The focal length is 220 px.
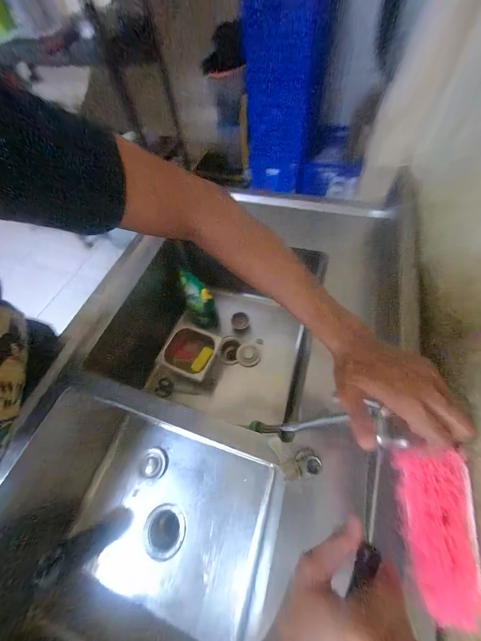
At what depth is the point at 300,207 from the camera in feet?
2.461

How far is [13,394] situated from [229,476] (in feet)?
1.944

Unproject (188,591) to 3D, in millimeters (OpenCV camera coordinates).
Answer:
(-126, 659, 548)

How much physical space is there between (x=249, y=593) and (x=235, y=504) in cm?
16.1

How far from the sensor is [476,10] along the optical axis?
1.934 feet

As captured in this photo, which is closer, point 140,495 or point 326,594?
point 326,594

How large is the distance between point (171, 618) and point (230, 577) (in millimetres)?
162

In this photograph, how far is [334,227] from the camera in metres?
0.762

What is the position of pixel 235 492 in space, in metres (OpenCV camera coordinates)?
(-0.013, 0.479, 0.626)

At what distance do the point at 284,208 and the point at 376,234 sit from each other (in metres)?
0.305

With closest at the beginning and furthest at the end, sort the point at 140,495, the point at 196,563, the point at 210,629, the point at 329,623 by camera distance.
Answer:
the point at 329,623
the point at 210,629
the point at 196,563
the point at 140,495

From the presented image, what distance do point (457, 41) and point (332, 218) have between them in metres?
0.594

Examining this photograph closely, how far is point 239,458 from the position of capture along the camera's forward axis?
0.659 metres

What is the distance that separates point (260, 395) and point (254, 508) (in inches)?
15.29

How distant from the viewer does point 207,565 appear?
566 millimetres

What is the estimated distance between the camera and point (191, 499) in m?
0.636

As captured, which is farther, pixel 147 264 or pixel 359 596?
pixel 147 264

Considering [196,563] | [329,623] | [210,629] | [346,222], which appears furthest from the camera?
[346,222]

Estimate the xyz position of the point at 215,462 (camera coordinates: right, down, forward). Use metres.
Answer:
(-0.074, 0.423, 0.669)

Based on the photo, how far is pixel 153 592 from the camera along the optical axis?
55.5 centimetres

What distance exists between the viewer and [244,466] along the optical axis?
2.125ft

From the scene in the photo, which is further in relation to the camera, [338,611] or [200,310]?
[200,310]

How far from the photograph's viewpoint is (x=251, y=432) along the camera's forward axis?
0.426 m
